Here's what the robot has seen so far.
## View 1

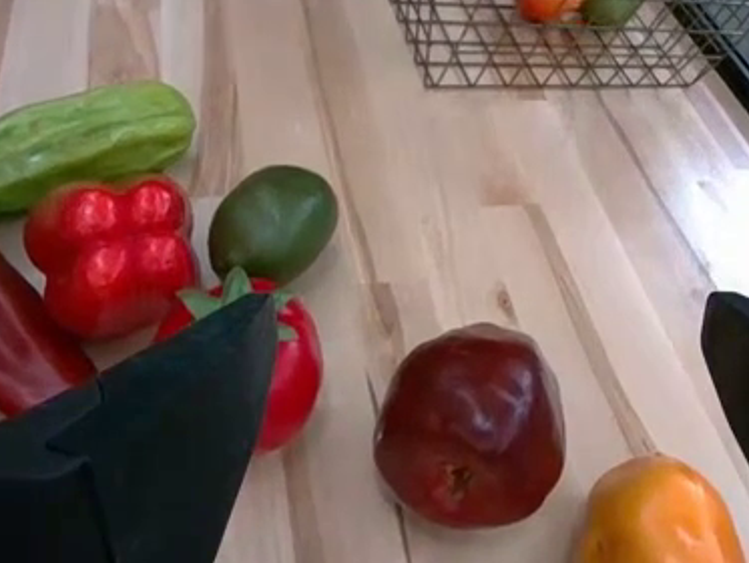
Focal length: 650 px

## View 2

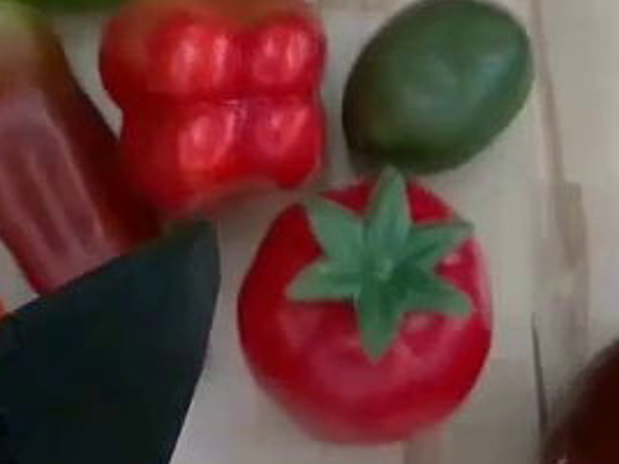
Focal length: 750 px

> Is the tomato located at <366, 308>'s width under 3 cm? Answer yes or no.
no
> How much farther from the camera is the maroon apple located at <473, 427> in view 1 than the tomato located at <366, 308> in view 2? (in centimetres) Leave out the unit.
6.0
